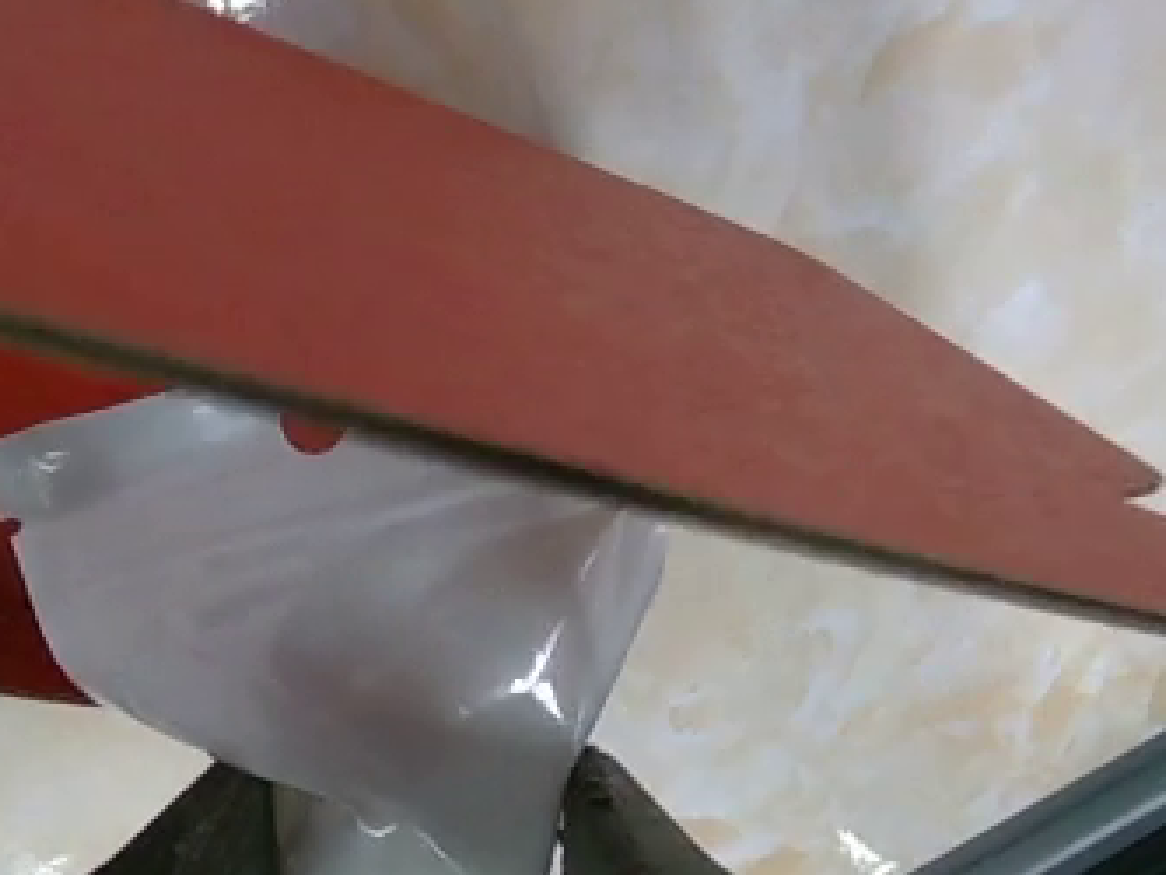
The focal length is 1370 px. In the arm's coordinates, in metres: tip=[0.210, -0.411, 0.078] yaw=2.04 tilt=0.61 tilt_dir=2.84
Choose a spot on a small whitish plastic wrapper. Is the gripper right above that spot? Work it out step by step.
Small whitish plastic wrapper: pixel (393, 628)
Spot straight below the gripper: (415, 787)
Error right in the picture ≈ -0.007 m
Error up in the picture ≈ 0.026 m
Picture right, in the arm's axes = (cos(yaw), sin(yaw)) = (cos(2.04), sin(2.04)) = (-0.452, 0.892)
Picture up, in the arm's axes = (-sin(yaw), cos(yaw)) = (-0.892, -0.452)
Move = error right * picture right + error up * picture up = -0.007 * (-0.452, 0.892) + 0.026 * (-0.892, -0.452) = (-0.020, -0.018) m
New position = tip + move = (0.210, -0.411) + (-0.020, -0.018) = (0.190, -0.429) m
Length of the move = sqrt((-0.020)^2 + (-0.018)^2) = 0.027 m
Lined up (within 0.02 m)? 0.027 >= 0.02, so no
